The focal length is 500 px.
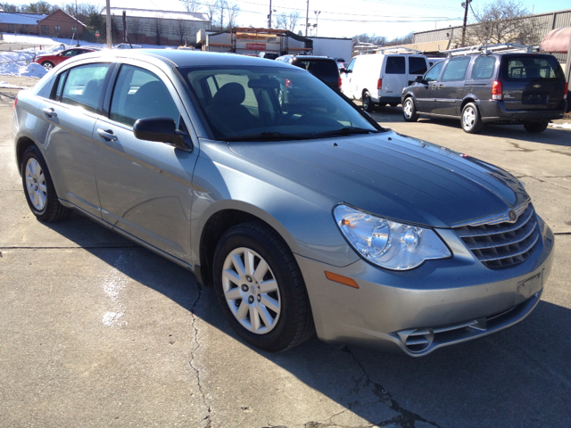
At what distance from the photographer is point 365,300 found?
93.0 inches

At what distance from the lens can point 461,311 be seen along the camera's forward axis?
2391mm

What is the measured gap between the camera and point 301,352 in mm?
2955

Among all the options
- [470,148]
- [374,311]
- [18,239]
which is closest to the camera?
[374,311]

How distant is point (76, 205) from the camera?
4.32 metres

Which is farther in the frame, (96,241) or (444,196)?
(96,241)

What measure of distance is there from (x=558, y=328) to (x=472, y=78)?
9.62 meters

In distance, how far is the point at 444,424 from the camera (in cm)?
236

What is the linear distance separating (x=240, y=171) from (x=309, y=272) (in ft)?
2.43

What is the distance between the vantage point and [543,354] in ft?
9.73

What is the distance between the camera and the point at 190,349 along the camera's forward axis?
296 cm

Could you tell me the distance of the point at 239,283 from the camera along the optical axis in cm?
292

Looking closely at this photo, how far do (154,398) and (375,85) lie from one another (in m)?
15.1

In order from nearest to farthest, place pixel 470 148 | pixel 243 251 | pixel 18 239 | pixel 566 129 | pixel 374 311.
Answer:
1. pixel 374 311
2. pixel 243 251
3. pixel 18 239
4. pixel 470 148
5. pixel 566 129

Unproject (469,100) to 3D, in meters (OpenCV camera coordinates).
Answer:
(4.36, -2.69, 11.84)

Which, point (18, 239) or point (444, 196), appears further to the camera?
point (18, 239)

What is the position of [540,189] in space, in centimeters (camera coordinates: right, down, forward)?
(350, -34, 689)

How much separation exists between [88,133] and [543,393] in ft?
11.6

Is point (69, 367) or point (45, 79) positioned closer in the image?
point (69, 367)

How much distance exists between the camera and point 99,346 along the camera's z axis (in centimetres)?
296

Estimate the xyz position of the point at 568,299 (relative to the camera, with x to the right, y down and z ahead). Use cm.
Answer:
(209, 63, 370)

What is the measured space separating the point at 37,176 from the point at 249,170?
295cm

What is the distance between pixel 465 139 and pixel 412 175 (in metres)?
8.93
